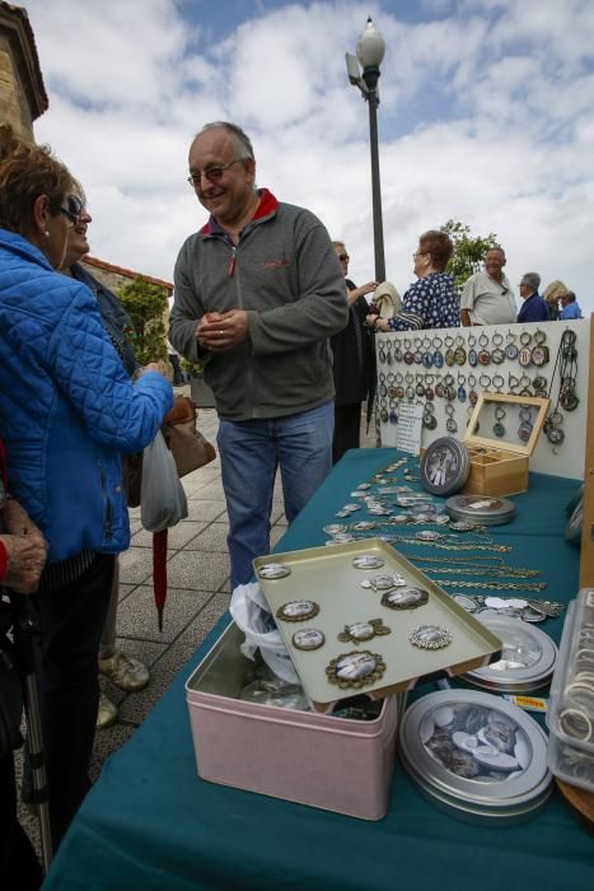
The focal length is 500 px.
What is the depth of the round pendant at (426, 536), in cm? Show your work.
Opposite edges: (415, 535), (441, 535)
Actual size: about 7.1 cm
Size in the image = 441 - 415 = 26 px
Distance from the camera = focal length * actual size / size in the image = 500 * 7.1 / 26 = 136.5 cm
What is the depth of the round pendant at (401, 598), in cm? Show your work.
Opposite edges: (381, 598), (428, 598)
Actual size: about 7.0 cm
Size in the image = 428 - 381 = 47 px
Distance from the camera = focal length * actual size / size in the image = 500 * 7.0 / 47 = 74.5 cm
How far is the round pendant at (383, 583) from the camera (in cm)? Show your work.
Opposite edges: (360, 585), (406, 581)
Actual size: about 7.3 cm
Size in the image = sqrt((406 - 360)^2 + (585 - 581)^2) = 46 px
Distance from the camera = focal length * actual size / size in the image = 500 * 7.3 / 46 = 79.3 cm
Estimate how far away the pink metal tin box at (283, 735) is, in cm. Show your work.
Opposite edges: (185, 694), (396, 747)
Actual size: about 25.2 cm
Size in the image = sqrt((396 - 185)^2 + (747 - 694)^2) = 218 px
Distance from the camera = focal length * actual size / size in the image = 500 * 25.2 / 218 = 57.8 cm
